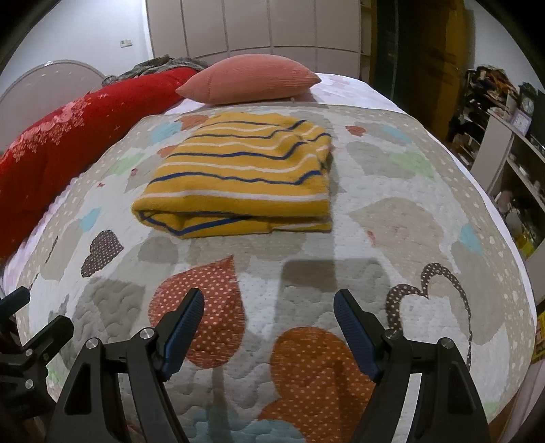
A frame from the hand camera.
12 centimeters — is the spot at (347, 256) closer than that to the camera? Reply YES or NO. NO
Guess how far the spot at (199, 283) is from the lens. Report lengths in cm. Estimated at 17.1 centimeters.
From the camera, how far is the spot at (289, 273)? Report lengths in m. Depth: 0.176 meters.
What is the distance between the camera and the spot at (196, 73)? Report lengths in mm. 878 millimeters or so.
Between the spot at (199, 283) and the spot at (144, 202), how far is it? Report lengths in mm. The distance is about 101 millimeters.
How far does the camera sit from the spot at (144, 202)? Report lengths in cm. I'd estimate 18.5 centimeters.
